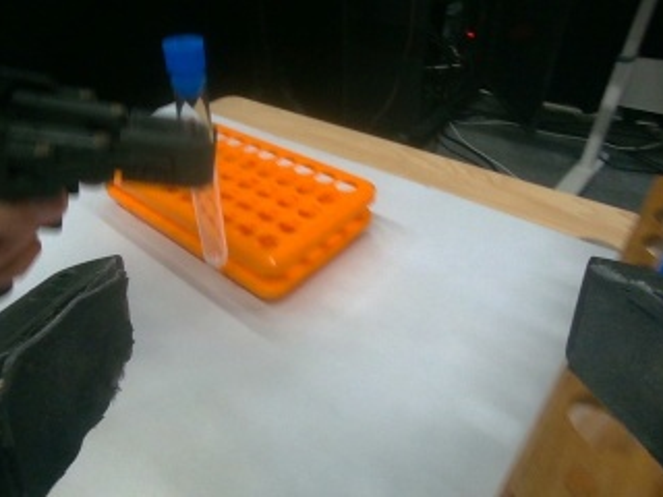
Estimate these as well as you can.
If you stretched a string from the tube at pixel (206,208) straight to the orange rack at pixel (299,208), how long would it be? roughly 0.13 m
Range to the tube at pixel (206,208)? roughly 0.21 m
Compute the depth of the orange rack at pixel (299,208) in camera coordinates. roughly 0.34 m
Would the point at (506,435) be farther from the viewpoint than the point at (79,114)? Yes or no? yes
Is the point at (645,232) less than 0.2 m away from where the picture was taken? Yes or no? no
